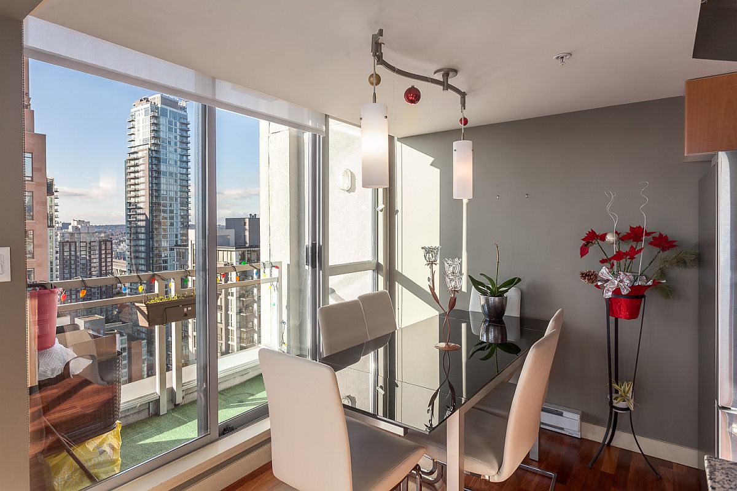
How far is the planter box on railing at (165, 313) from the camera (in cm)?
224.2
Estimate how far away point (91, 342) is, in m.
1.944
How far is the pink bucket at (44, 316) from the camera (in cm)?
179.5
